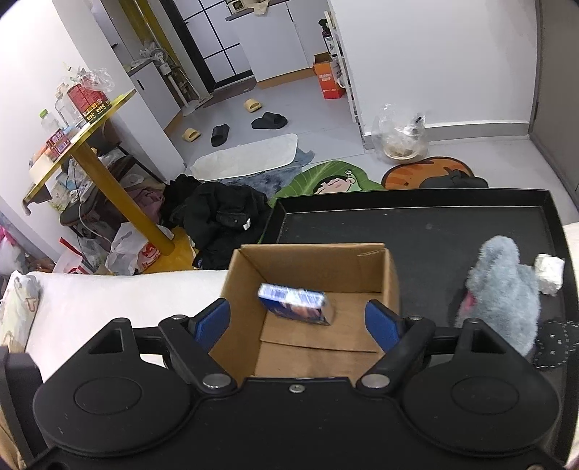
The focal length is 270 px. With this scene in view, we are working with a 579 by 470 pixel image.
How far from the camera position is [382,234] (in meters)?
0.336

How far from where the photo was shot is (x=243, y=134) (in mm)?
1630

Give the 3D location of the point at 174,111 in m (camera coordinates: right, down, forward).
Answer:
(-1.226, -1.264, 2.288)

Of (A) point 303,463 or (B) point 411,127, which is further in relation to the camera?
(B) point 411,127

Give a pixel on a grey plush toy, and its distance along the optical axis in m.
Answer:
(503, 293), 0.177 m

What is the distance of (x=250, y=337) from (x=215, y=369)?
232 millimetres

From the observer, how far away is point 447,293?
0.866 feet

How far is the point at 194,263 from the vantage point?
1.004 metres

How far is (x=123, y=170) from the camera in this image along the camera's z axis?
1111 millimetres

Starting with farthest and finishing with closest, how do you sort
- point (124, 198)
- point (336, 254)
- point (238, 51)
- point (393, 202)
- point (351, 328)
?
point (238, 51) > point (124, 198) > point (393, 202) > point (351, 328) > point (336, 254)

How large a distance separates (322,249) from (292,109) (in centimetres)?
163.4

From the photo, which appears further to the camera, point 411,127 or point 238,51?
point 238,51

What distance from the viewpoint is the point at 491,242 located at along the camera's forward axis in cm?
20.6

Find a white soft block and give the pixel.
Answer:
[550, 272]

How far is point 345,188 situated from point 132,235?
919mm

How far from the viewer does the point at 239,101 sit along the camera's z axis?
2067 millimetres

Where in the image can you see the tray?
(415, 224)

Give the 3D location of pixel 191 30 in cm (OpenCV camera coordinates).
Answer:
(-108.3, -212.6, 199.8)

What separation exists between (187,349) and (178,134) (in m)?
2.467

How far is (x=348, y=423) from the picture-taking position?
43 millimetres
